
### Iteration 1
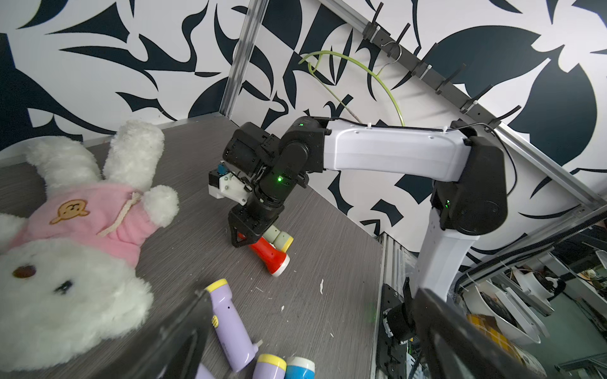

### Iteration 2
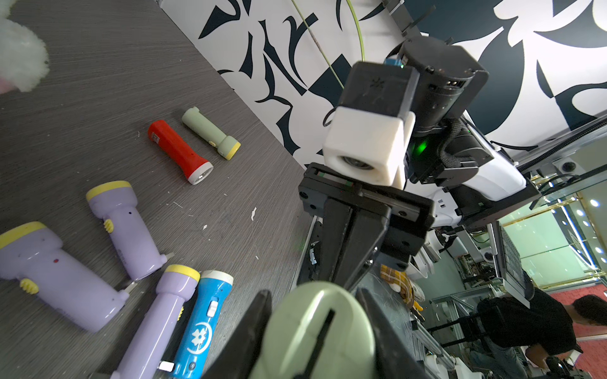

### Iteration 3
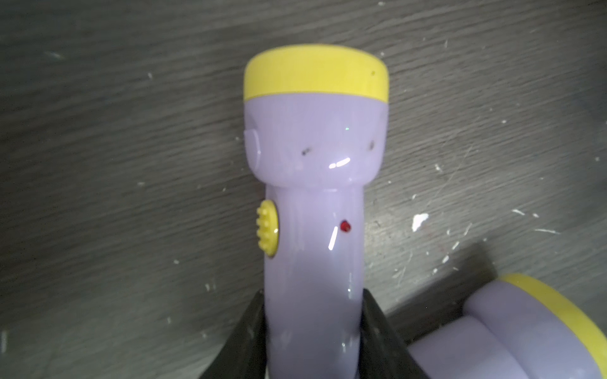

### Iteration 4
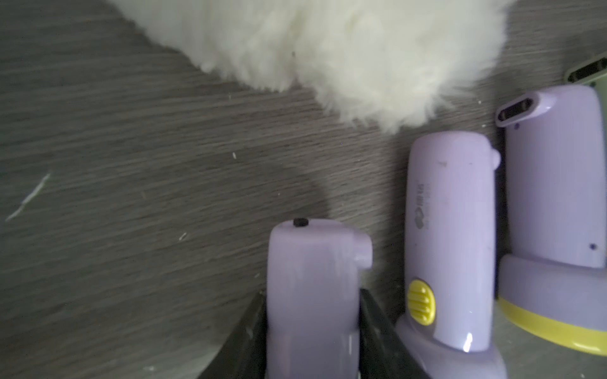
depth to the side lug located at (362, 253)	7.8 cm
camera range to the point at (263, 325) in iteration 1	38.1 cm
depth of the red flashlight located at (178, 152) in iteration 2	37.6 cm
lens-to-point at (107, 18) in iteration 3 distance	7.5 cm
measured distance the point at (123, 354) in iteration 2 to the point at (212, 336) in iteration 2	9.2 cm
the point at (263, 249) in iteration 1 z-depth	44.0 cm
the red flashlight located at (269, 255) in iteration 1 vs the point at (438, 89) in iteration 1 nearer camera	The red flashlight located at (269, 255) in iteration 1
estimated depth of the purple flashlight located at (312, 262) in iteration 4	7.2 cm
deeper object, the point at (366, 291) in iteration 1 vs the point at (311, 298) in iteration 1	The point at (366, 291) in iteration 1
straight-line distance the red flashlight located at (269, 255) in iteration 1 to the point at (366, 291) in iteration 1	29.3 cm
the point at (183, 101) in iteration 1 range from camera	62.9 cm
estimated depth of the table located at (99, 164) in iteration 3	8.0 cm
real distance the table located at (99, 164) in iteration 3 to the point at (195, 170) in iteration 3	3.4 cm
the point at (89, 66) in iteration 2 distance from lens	36.9 cm
